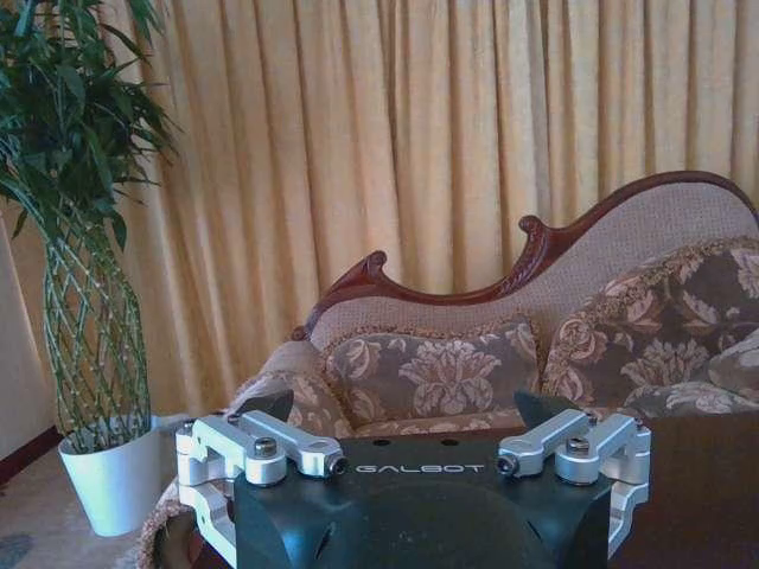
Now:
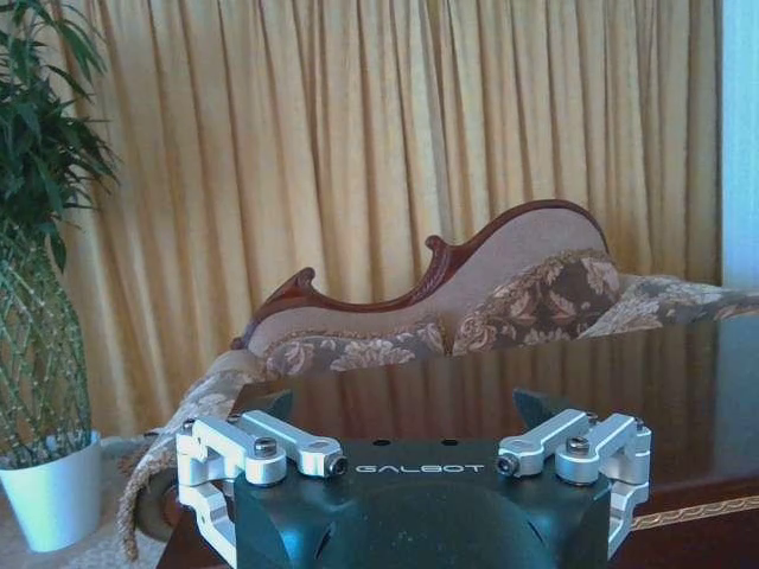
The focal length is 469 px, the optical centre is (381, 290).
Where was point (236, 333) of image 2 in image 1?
[300, 321]
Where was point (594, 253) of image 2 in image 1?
[750, 242]
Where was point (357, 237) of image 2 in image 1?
[438, 214]
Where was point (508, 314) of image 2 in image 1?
[623, 319]
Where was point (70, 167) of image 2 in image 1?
[131, 138]
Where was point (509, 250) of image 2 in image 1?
[627, 236]
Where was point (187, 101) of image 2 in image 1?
[254, 61]
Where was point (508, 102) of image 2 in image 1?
[631, 48]
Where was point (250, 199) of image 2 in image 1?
[320, 171]
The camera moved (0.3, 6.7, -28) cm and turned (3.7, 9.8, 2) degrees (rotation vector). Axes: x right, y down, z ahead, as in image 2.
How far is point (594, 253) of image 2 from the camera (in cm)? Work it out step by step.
Same point in image 1: (750, 242)
Lens distortion: small
Without the rotation = (750, 242) rotated by (-3.7, -9.8, -2) degrees = (632, 266)
Shift in x = 632 − 594 = 38 px
Pixels from centre = 632 − 381 = 251 px
Depth = (focal length × move right − pixels from centre × move ahead) ÷ shift = (469 × 0.3 − 251 × (-28)) ÷ 38 = (140.7 − (-7028)) ÷ 38 = 7168.7 ÷ 38 = 188.7 cm
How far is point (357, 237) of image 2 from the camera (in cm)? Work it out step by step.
Same point in image 1: (438, 214)
Lens distortion: small
Without the rotation = (438, 214) rotated by (-3.7, -9.8, -2) degrees = (355, 245)
Shift in y = 245 − 237 = 8 px, too small to triangulate
Depth ≈ 248.7 cm
